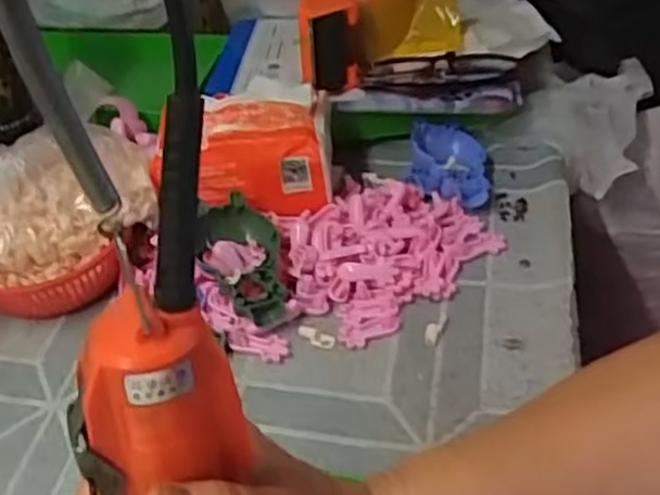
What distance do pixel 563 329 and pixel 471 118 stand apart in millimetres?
214

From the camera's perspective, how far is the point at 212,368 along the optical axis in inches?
9.01

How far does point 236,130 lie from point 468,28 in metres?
0.22

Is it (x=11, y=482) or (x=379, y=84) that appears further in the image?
(x=379, y=84)

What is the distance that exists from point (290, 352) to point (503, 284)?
0.15 metres

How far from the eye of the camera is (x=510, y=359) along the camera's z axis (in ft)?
1.61

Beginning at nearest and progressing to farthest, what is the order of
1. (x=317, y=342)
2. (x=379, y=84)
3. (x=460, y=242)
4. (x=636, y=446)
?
(x=636, y=446) → (x=317, y=342) → (x=460, y=242) → (x=379, y=84)

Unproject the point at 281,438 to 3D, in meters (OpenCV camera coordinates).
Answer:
(-0.029, 0.112, 0.461)

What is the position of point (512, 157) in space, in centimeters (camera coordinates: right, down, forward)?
(14.7, -7.2, 63.9)

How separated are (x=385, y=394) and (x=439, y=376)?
0.04m

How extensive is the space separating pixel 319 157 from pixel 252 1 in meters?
0.26

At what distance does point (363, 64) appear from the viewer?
62.4 centimetres

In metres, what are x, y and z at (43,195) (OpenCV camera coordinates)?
(-0.201, -0.036, 0.541)

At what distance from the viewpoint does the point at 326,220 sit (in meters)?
0.56

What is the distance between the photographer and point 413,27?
2.104 feet

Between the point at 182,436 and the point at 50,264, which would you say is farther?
the point at 50,264

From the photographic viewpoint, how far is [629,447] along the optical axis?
1.036 ft

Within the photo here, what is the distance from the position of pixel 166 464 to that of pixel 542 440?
0.16 m

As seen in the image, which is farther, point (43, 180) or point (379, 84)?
point (379, 84)

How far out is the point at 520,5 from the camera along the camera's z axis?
683mm

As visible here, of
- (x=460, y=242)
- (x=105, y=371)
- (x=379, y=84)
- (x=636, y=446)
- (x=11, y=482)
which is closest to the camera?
(x=105, y=371)

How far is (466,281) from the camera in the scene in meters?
0.54

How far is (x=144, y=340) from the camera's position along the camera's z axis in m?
0.21
